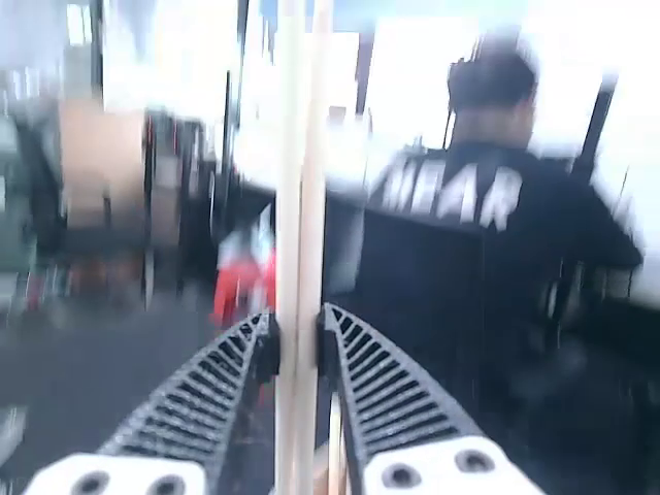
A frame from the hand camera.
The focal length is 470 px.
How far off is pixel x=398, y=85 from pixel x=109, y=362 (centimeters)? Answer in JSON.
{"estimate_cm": 201.4}
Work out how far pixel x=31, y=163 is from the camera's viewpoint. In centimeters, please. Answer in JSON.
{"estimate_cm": 183.8}
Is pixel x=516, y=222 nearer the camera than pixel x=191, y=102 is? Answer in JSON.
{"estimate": true}
